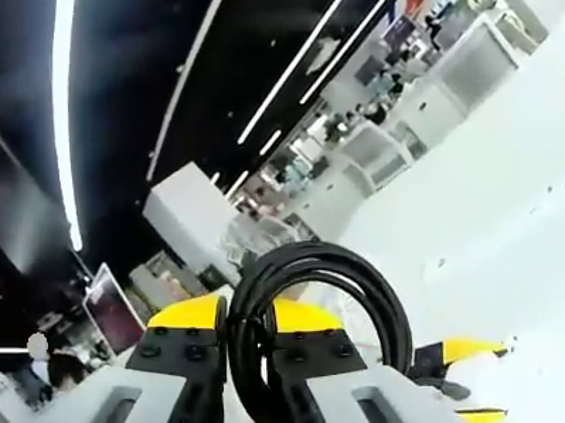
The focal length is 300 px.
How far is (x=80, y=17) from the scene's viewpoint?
1426mm

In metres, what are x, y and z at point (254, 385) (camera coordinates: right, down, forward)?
(-0.008, 0.060, 0.090)

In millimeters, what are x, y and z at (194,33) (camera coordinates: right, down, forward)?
(-821, -1717, 2440)

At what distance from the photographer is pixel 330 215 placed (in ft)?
9.134

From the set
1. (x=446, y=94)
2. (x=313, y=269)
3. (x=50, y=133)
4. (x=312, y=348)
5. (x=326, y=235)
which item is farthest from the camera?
(x=326, y=235)

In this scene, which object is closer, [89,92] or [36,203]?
[36,203]

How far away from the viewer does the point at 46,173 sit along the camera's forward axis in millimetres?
2265

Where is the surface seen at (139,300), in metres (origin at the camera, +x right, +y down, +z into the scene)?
(-2.665, 1.800, 5.135)

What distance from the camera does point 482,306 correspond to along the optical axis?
0.283m

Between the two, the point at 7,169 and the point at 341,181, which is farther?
the point at 341,181

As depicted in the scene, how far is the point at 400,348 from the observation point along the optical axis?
0.126 m

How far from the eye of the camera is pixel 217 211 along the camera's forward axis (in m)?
4.591

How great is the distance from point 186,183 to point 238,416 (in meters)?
4.506

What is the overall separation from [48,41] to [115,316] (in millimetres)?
1942

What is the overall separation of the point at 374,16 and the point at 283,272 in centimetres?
542.4

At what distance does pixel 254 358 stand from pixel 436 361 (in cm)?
16.6

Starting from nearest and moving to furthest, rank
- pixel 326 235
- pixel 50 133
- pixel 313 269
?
pixel 313 269 < pixel 50 133 < pixel 326 235

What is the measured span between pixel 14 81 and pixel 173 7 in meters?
1.470

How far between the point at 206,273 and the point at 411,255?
441.8 cm

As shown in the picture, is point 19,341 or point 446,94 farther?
point 19,341

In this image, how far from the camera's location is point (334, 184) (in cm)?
269.7

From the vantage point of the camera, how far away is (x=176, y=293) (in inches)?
207.76

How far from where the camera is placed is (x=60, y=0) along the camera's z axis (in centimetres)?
99.2
